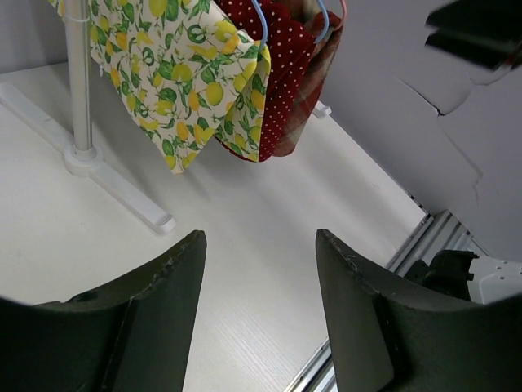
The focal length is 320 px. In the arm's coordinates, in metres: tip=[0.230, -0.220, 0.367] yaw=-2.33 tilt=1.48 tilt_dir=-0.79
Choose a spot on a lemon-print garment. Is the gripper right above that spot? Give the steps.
Lemon-print garment: pixel (174, 57)
Going straight down, the gripper lands at: (169, 348)
Gap right in the image ≈ -0.062 m
Gap up in the image ≈ 0.236 m
Image right, in the arm's axes = (cos(yaw), sin(yaw)) = (cos(-2.33), sin(-2.33)) = (-0.688, -0.725)
Image up, in the arm's axes = (-sin(yaw), cos(yaw)) = (0.725, -0.688)
Move = gap right · image right + gap up · image up = -0.062 · (-0.688, -0.725) + 0.236 · (0.725, -0.688) = (0.214, -0.117) m
New position = tip + move = (0.230, -0.220) + (0.214, -0.117) = (0.444, -0.337) m
Length of the move = √(0.214² + (-0.117)²) = 0.244 m
Lined up (within 0.02 m)? 0.244 ≥ 0.02, so no
